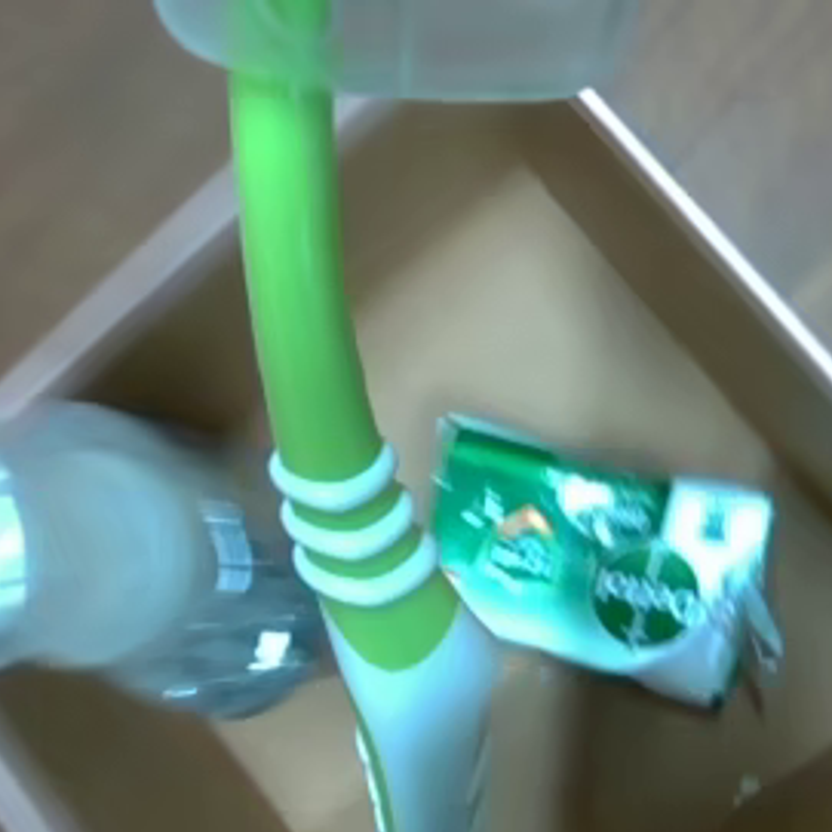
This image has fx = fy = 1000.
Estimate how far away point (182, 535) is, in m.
0.186
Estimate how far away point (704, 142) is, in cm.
28.3
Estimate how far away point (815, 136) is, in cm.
27.7
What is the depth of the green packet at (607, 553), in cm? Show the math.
Physical size ≈ 5.2 cm
Edges: (579, 665), (627, 475)
Apparent size = √((627 - 579)² + (665 - 475)²) = 196 px
Depth = focal length · physical size / apparent size = 1000 · 5.2 / 196 = 26.5 cm
